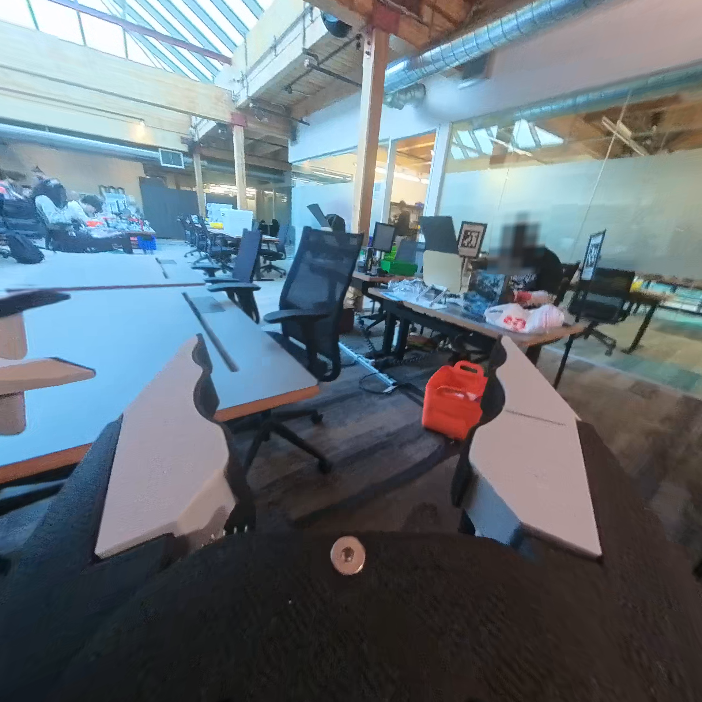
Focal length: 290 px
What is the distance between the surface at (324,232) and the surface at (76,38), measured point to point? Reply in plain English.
In the real scene, the surface at (324,232) and the surface at (76,38) are separated by 670 centimeters, point to point.

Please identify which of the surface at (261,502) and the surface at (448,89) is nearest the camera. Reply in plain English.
Looking at the surface at (261,502) and the surface at (448,89), the camera sits closer to the surface at (261,502).

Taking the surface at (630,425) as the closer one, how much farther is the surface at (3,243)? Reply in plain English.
How much farther the surface at (3,243) is than the surface at (630,425) from the camera: 265 centimeters.

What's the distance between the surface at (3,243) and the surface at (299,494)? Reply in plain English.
A string stretched from the surface at (3,243) to the surface at (299,494) would measure 676 centimeters.

